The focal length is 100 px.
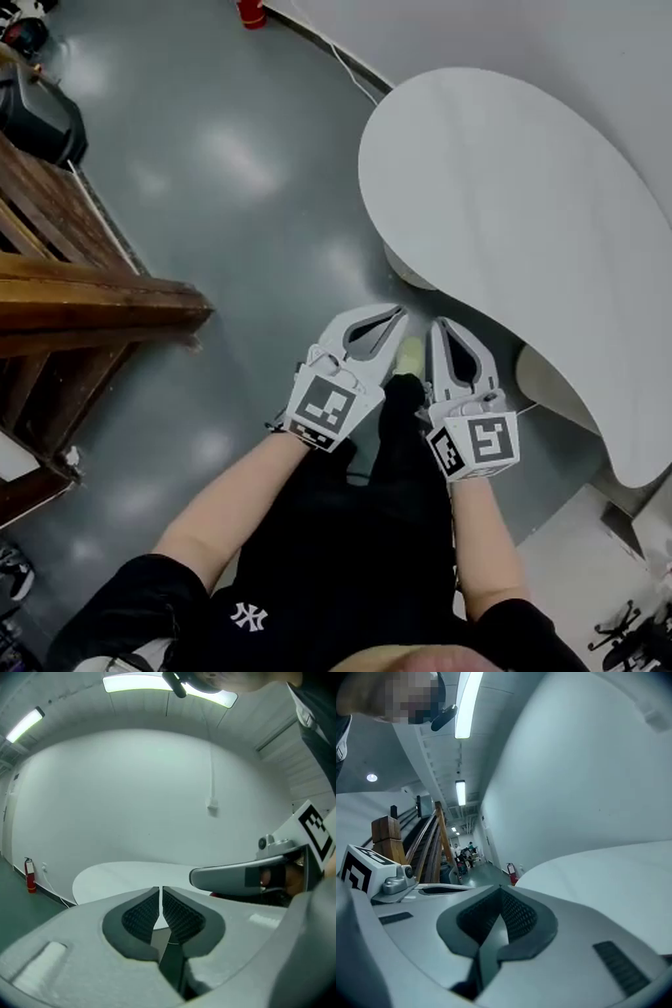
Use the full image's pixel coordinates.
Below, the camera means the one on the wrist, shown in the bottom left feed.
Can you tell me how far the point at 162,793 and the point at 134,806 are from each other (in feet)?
0.872

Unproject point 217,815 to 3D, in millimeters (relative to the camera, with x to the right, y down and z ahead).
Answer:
(466, -224, 865)

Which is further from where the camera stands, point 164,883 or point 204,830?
point 204,830

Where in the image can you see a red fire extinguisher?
(29, 873)

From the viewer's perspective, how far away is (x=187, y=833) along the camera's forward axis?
834mm

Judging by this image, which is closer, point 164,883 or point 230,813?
point 164,883

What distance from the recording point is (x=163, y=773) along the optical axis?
2.604 feet

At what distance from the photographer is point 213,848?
2.846ft

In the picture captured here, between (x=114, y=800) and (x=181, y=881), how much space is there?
81.9 cm

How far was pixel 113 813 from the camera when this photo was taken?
0.761 meters

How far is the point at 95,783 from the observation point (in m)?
0.727

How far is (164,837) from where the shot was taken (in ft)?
2.668

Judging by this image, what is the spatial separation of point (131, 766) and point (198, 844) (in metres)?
0.944

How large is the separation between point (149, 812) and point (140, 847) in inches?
11.78

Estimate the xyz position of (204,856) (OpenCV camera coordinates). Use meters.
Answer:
(0.328, 0.145, 0.860)

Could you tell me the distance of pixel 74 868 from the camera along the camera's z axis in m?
0.734

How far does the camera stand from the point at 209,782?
848mm
